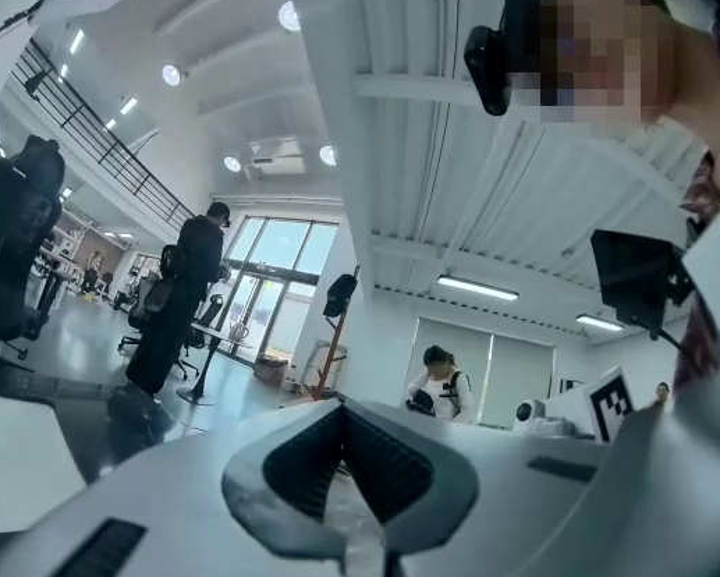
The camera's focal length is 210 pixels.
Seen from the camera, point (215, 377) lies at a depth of 2621 millimetres.
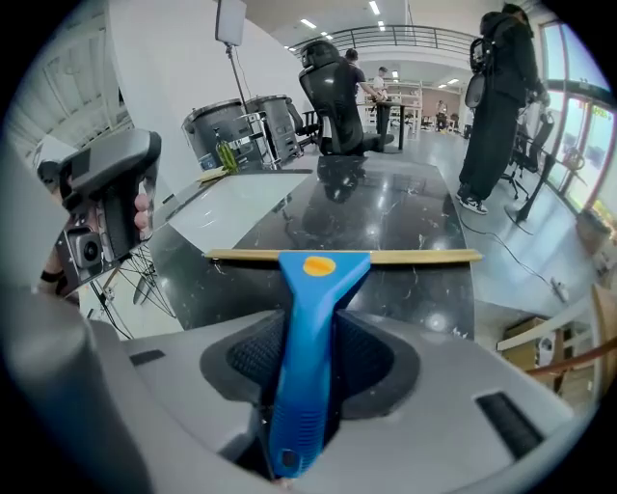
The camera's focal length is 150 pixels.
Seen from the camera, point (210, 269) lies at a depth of 170 millimetres.
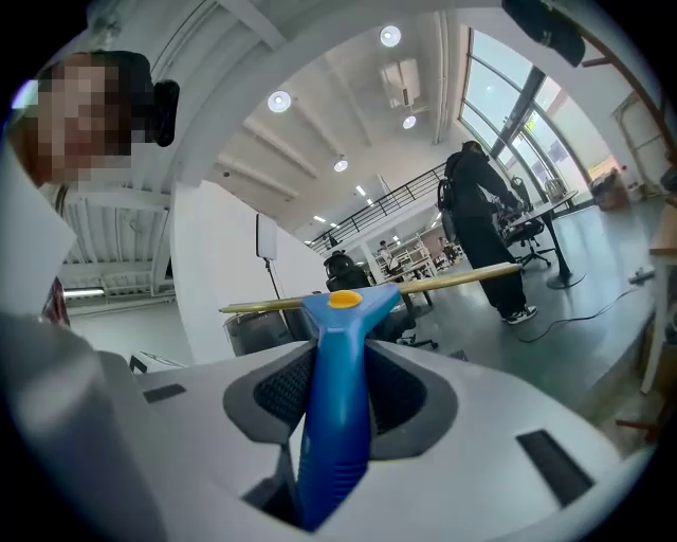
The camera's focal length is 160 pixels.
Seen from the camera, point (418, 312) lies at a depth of 1313 millimetres.
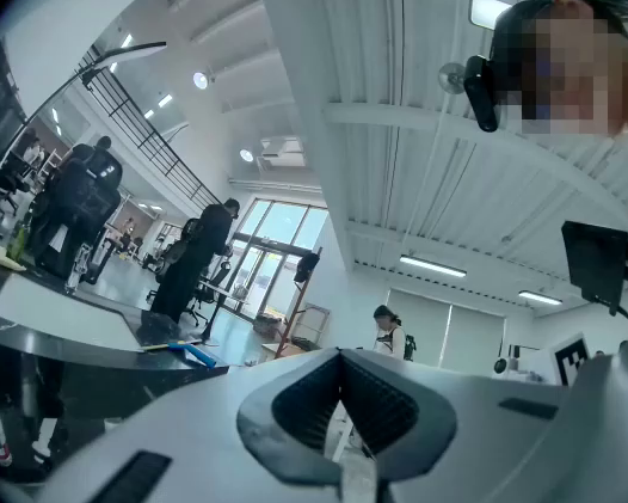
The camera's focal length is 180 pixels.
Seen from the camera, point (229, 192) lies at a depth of 6792 millimetres.
